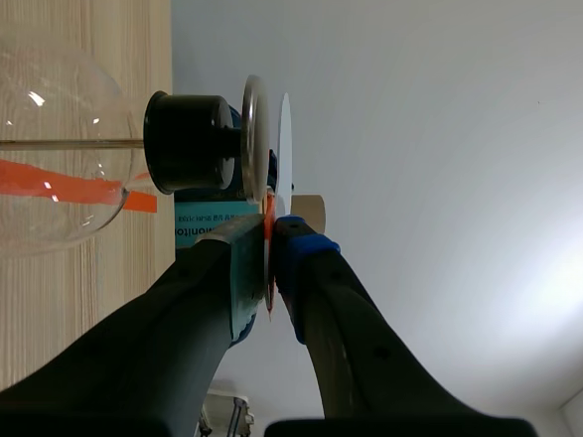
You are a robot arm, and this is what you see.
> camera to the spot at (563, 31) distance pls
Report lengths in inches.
31.2
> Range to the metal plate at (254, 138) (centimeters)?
13.4
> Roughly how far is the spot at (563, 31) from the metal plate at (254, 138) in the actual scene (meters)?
0.961
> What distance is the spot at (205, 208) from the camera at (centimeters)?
59.0
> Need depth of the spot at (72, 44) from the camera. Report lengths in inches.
11.6
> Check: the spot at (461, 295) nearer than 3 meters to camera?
Yep.
